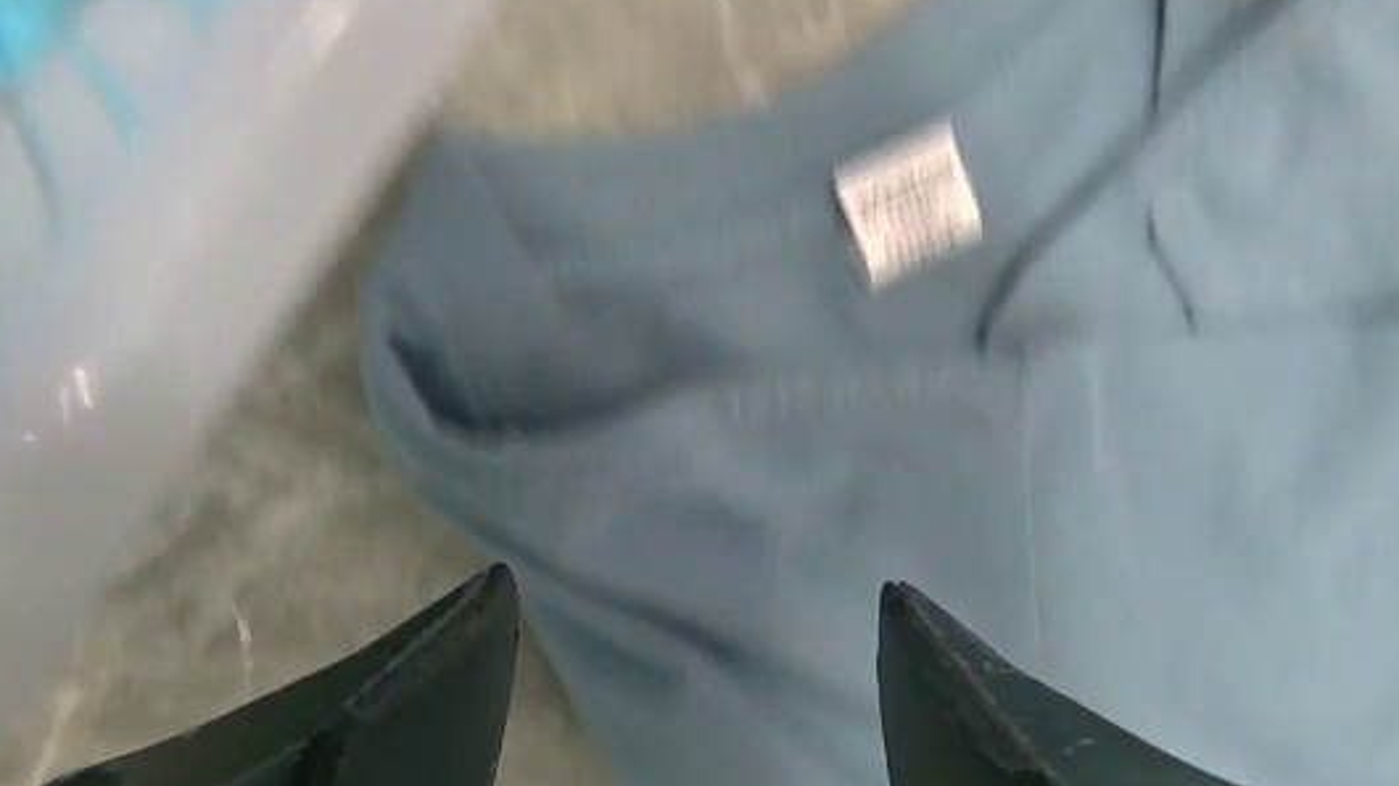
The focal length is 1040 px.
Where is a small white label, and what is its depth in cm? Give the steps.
Location: (906, 196)
Opposite edges: (888, 147), (934, 262)
Apparent size = sqrt((934 - 888)^2 + (262 - 147)^2) = 124 px
Real size: about 2.5 cm
Depth = focal length * real size / apparent size = 1040 * 2.5 / 124 = 21.0 cm
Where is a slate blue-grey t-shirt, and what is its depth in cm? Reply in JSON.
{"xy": [1117, 365], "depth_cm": 24.1}
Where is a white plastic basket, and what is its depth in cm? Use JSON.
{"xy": [114, 228], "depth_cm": 15.6}
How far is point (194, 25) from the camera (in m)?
0.151
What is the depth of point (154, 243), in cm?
15.8
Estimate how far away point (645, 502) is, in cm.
20.3
